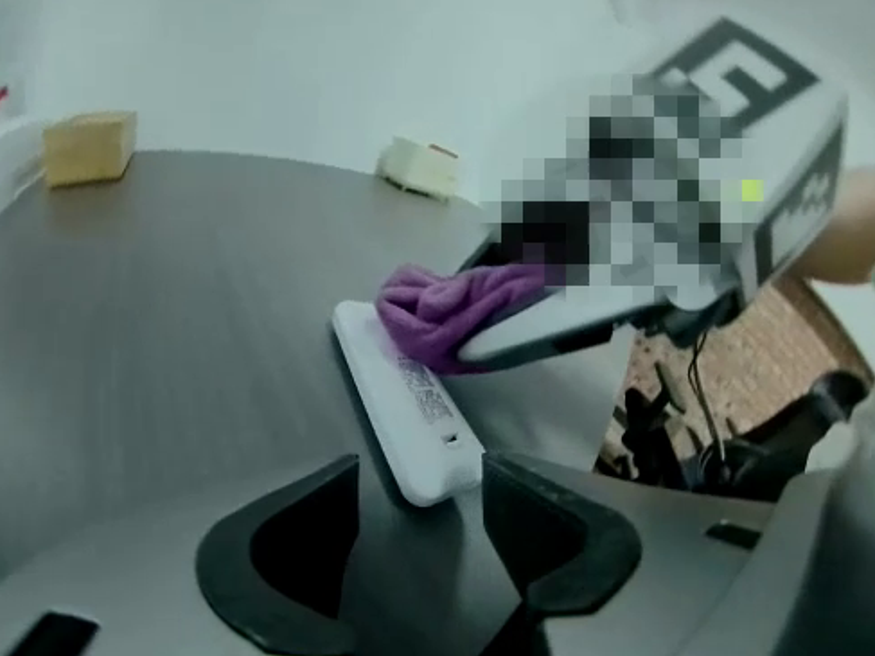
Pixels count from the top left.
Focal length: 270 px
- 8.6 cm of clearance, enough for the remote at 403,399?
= yes
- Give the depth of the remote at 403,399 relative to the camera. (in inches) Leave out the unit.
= 5.1
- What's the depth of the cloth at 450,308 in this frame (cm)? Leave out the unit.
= 12.7
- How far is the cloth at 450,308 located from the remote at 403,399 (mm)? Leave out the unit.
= 50
